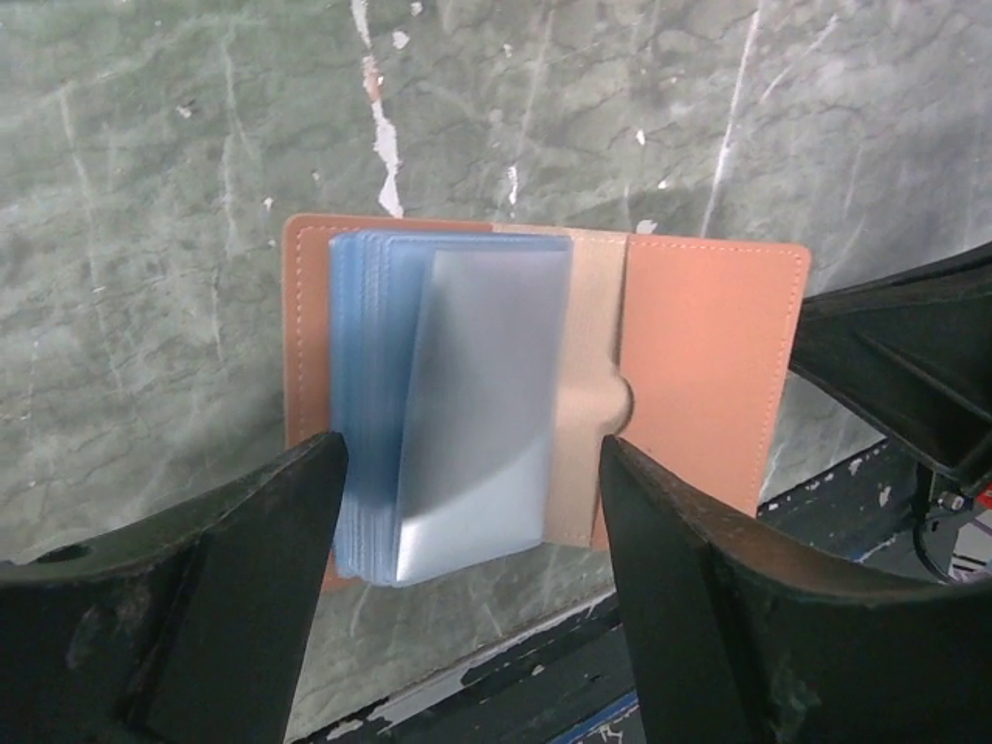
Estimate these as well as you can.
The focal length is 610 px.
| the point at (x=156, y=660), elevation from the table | 8 cm |
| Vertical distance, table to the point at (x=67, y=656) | 10 cm |
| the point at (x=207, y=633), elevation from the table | 8 cm |
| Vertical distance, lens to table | 16 cm |
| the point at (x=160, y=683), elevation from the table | 9 cm |
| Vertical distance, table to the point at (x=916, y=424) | 6 cm |
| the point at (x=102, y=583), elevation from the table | 9 cm |
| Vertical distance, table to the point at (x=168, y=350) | 0 cm |
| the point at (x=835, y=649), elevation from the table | 13 cm |
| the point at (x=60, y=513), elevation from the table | 0 cm |
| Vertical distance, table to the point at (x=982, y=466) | 8 cm |
